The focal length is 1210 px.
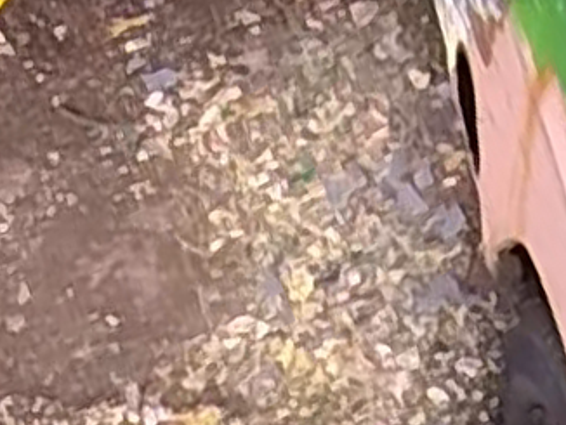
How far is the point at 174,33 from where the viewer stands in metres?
1.729

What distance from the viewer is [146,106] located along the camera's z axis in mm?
1662

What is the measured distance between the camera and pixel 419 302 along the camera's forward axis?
4.881ft

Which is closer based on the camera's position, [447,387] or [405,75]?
[447,387]

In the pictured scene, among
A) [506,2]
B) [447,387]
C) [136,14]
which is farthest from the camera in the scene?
[136,14]

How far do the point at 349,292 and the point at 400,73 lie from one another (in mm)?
347

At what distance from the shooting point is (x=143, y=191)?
157.8cm

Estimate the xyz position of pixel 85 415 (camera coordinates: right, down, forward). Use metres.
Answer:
(-0.237, 0.244, 1.450)

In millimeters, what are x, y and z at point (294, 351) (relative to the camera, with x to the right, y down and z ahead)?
(13, 166, 1450)

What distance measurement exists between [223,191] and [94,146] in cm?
19.0

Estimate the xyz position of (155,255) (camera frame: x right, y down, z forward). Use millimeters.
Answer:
(-162, 55, 1534)

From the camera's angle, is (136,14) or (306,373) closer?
(306,373)

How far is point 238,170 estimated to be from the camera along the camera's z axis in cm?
159.8

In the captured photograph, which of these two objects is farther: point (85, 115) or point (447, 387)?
point (85, 115)

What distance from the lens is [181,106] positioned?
5.446 feet

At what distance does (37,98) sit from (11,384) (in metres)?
0.423

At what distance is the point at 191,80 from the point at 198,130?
0.088 metres

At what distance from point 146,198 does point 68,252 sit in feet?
0.406

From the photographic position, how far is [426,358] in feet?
4.747

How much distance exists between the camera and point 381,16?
1.719 m

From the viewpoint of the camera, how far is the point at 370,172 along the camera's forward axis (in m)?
1.584

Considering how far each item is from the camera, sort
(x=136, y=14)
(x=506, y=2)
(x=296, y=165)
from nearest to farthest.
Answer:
(x=506, y=2) < (x=296, y=165) < (x=136, y=14)

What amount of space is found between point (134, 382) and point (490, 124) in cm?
66.4
